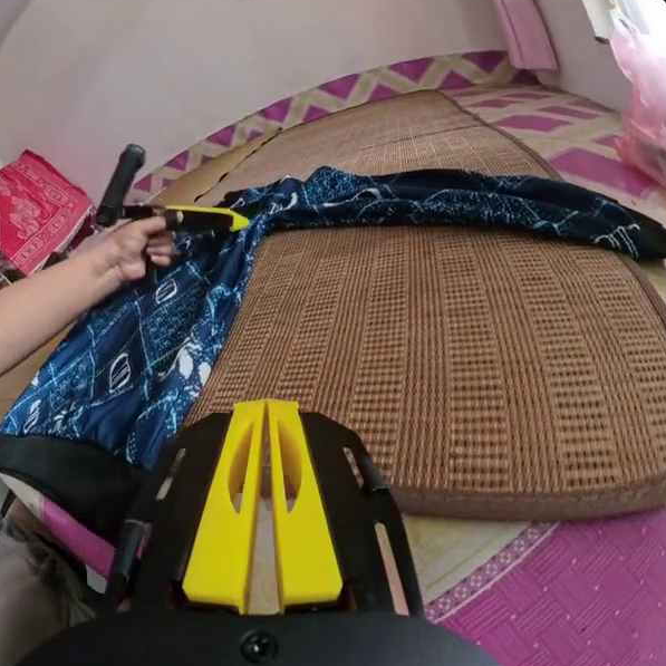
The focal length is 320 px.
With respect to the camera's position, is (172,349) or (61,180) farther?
(61,180)

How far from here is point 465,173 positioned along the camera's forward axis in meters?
0.459

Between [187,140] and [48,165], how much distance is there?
1.575 metres

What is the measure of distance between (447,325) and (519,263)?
12.4 centimetres

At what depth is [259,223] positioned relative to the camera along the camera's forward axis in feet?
1.898

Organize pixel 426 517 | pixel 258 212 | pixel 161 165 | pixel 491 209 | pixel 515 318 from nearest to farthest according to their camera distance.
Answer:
pixel 426 517 < pixel 515 318 < pixel 491 209 < pixel 258 212 < pixel 161 165

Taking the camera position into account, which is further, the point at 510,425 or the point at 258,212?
the point at 258,212

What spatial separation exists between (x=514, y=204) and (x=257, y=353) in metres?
0.377

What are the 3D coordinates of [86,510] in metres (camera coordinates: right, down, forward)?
(-0.286, 0.197, 0.254)

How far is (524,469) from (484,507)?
37 millimetres

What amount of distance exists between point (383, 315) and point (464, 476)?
181 mm

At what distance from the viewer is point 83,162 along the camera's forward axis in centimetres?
208.6

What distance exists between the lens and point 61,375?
1.668 ft

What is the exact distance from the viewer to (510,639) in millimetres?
112

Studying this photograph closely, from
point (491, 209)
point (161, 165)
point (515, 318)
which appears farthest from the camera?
point (161, 165)

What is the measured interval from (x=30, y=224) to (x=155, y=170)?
4.051 ft

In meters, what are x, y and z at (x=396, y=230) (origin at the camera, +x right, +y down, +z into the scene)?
(0.092, -0.146, 0.448)

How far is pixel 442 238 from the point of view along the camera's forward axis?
0.402 metres

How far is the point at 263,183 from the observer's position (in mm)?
927

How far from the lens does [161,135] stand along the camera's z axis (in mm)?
1963

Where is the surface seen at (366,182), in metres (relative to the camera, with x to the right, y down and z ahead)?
(0.072, -0.293, 0.601)

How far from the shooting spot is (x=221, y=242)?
594mm
